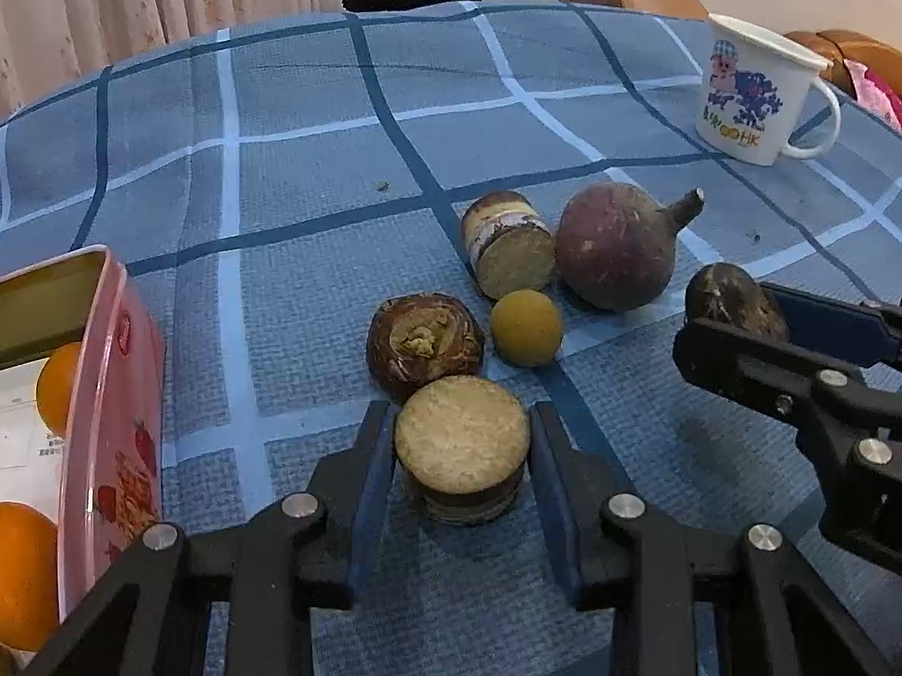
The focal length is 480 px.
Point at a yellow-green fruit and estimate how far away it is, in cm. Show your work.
Position in the image: (527, 324)
Edges: (518, 291), (536, 365)
Size in the image = sqrt((536 - 518)**2 + (365 - 291)**2) = 76 px
Real size ~ 2.6 cm
Distance = focal length * real size / size in the image = 480 * 2.6 / 76 = 16.4 cm
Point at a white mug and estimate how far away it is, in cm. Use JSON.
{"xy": [758, 77], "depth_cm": 25.0}
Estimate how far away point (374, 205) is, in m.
0.229
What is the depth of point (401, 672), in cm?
9.2
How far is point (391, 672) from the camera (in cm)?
9.2
